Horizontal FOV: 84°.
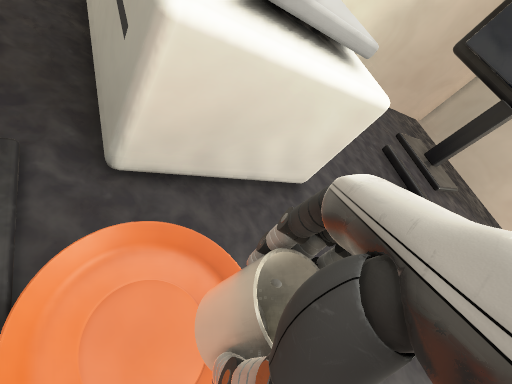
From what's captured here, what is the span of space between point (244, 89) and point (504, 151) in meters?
3.124

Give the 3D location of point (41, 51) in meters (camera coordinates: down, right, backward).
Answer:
(-0.249, -0.381, -0.509)

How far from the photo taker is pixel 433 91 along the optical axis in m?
2.718

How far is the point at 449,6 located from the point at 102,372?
8.471 ft

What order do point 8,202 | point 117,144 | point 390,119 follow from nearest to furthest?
1. point 8,202
2. point 117,144
3. point 390,119

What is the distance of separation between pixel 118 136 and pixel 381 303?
399 millimetres

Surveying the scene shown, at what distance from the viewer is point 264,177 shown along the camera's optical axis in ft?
2.032

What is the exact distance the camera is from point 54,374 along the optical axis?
0.278 m

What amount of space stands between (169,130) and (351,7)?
173.5 centimetres

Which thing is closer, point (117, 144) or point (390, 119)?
point (117, 144)

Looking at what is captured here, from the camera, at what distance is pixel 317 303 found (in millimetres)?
102

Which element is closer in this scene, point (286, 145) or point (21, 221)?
point (21, 221)

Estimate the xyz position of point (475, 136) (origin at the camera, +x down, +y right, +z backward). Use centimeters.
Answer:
(-24.6, 97.1, -126.9)

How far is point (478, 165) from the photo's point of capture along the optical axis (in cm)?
270.5

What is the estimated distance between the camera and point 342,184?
0.155 m

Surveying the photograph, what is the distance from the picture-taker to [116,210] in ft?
1.380

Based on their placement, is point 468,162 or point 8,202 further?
point 468,162

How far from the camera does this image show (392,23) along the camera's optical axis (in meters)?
1.865

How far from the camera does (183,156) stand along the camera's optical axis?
469 mm

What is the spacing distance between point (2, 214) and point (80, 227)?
0.264 ft

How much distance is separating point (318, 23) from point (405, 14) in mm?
1884

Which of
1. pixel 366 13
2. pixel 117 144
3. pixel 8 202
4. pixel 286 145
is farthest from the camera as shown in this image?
pixel 366 13

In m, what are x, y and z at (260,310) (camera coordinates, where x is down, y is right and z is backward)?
(0.115, 0.004, -0.279)
